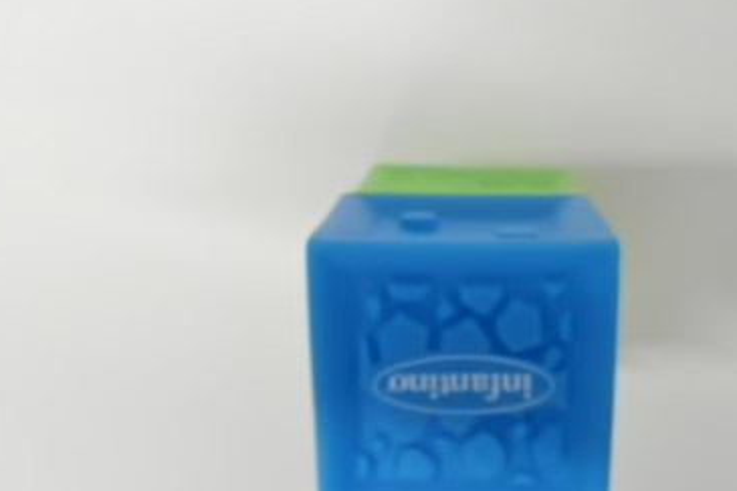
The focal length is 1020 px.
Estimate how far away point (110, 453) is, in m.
0.30
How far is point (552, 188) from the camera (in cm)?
26.3
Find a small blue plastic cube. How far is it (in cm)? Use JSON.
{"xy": [461, 310], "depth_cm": 17.7}
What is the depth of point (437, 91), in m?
0.27
